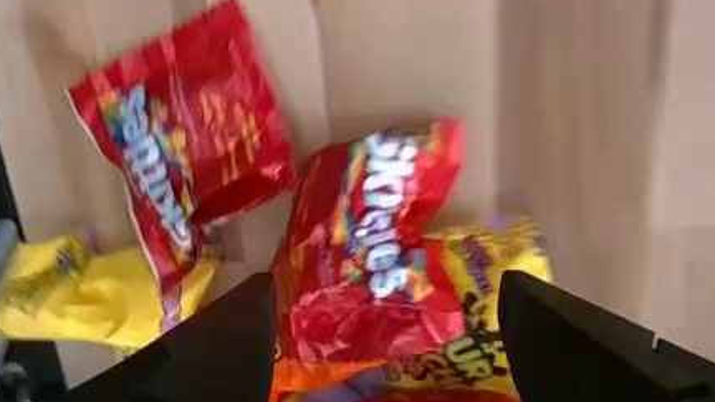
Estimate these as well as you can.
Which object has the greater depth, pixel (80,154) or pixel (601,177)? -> Pixel (80,154).
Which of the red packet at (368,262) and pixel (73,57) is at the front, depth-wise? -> The red packet at (368,262).
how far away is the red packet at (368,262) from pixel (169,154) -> 7.4 centimeters.
